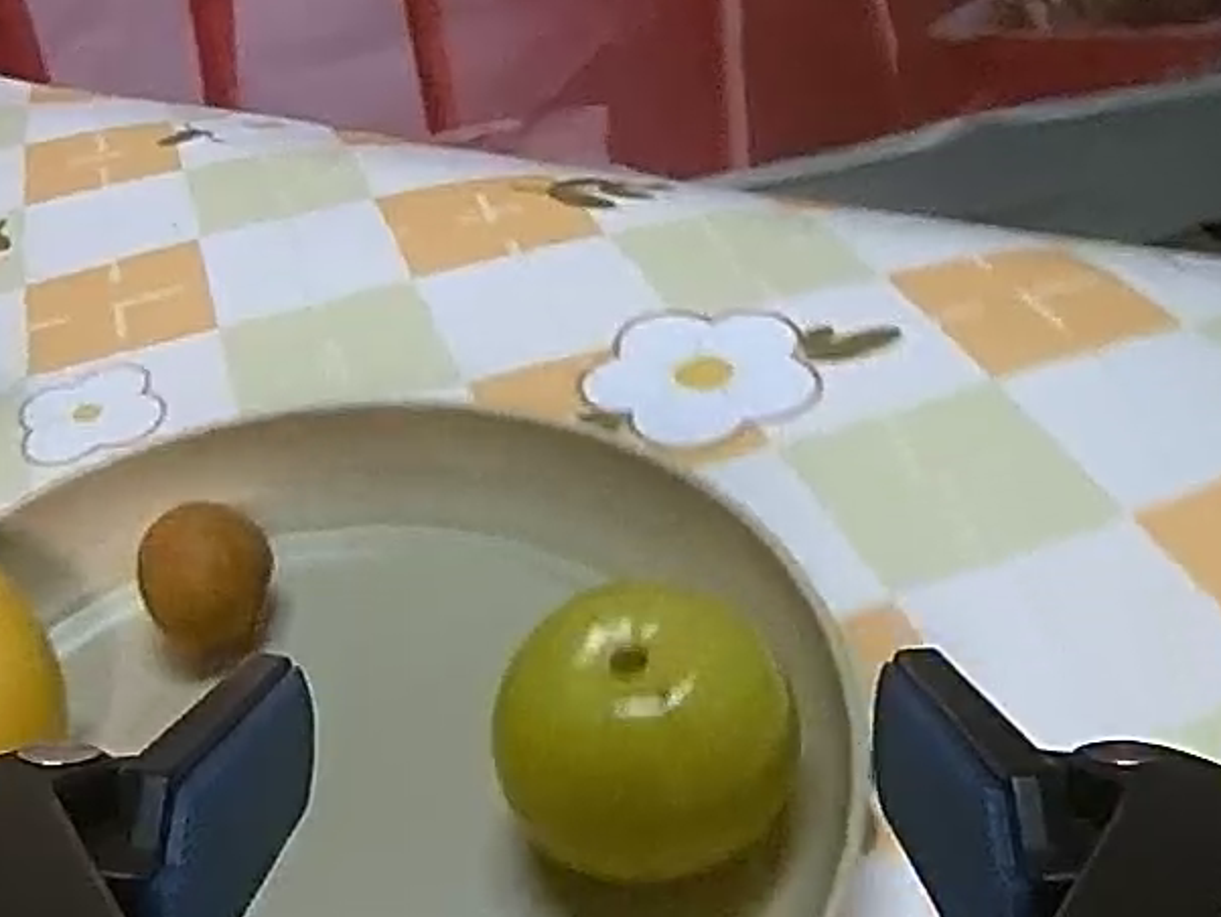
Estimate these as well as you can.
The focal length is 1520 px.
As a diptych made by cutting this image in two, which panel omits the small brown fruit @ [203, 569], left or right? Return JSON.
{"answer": "right"}
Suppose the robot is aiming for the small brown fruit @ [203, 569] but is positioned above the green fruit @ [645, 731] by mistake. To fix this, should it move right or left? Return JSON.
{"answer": "left"}
